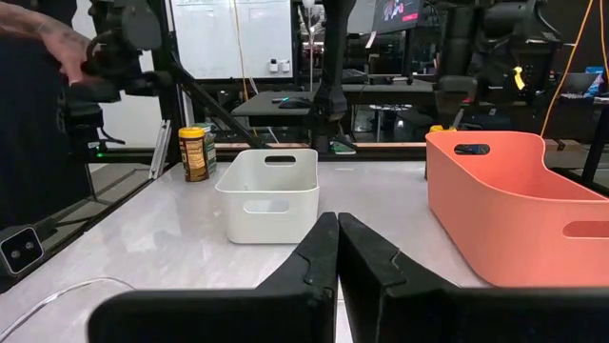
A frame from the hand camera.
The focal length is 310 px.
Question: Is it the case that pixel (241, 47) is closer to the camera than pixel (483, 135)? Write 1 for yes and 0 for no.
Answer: 0

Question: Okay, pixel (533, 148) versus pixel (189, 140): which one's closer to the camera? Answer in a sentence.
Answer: Of pixel (533, 148) and pixel (189, 140), the camera is closer to pixel (533, 148).

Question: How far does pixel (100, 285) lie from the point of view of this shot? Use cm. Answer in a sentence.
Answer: The camera is separated from pixel (100, 285) by 35.4 centimetres.

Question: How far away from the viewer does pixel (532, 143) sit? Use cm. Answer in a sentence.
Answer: The z-distance from the camera to pixel (532, 143) is 48.8 centimetres.

